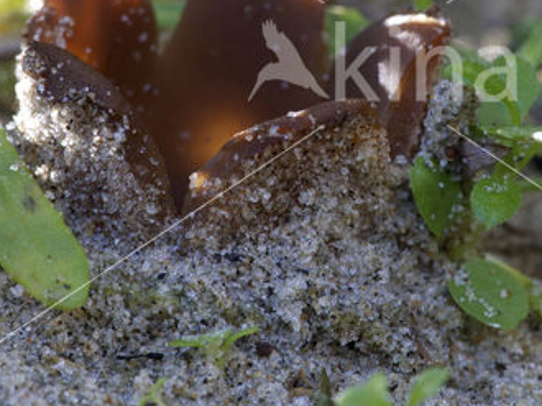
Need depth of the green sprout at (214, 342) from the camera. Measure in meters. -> 0.136 meters from the camera.
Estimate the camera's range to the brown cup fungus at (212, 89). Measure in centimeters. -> 15.6 centimeters from the camera.
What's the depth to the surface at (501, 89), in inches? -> The camera is 5.9 inches from the surface at (501, 89).
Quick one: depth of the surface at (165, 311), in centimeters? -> 14.1 centimeters from the camera.
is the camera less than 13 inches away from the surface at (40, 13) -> Yes.
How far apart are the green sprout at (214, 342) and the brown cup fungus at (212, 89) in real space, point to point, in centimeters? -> Close to 3.0 centimeters.
